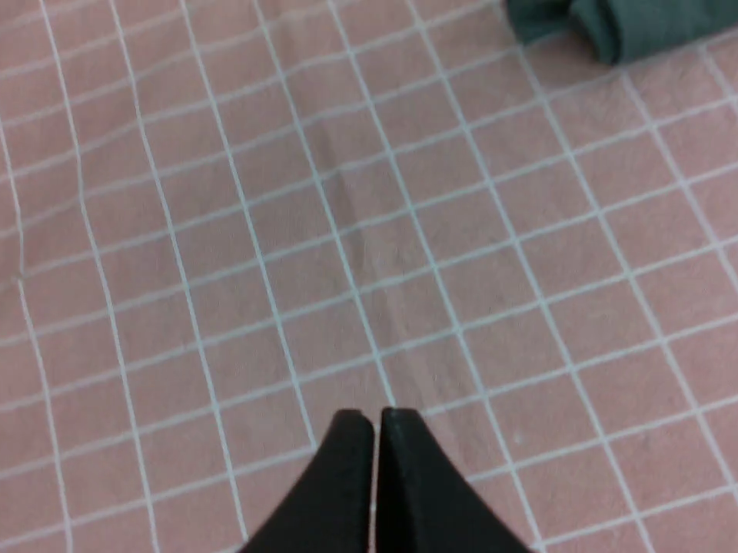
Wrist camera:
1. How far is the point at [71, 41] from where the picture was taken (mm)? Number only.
477
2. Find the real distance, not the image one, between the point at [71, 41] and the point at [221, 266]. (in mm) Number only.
205
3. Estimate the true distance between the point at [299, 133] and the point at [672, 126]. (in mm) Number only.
215
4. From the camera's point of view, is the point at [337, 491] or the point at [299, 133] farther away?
point at [299, 133]
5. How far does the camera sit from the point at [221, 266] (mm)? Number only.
411
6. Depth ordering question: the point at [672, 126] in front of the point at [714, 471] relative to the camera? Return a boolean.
False
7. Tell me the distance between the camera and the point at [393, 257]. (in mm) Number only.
395
